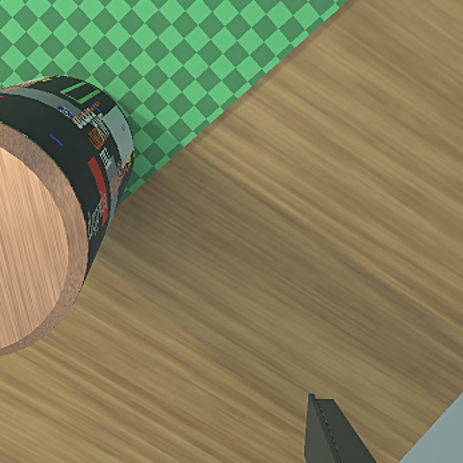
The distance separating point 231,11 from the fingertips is 0.18 metres.
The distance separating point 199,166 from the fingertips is 0.17 metres.
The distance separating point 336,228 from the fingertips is 0.19 metres.
